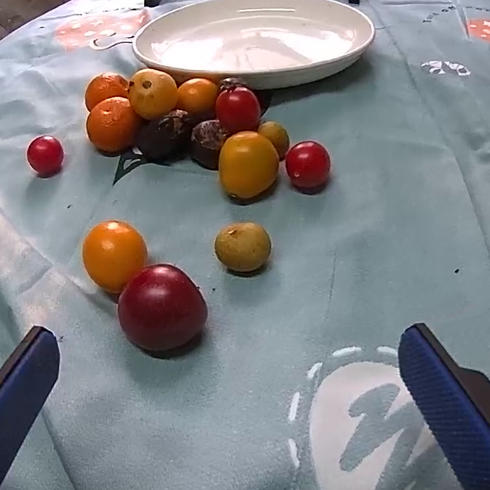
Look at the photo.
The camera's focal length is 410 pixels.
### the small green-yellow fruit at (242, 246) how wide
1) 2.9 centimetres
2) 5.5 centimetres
1

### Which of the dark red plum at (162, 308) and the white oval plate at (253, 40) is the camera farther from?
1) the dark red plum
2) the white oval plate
2

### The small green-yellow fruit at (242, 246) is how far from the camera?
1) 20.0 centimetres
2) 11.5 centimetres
1

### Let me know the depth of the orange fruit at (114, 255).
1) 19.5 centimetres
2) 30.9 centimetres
1

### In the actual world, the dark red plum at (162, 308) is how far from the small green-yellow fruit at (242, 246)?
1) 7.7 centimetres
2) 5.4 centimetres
2

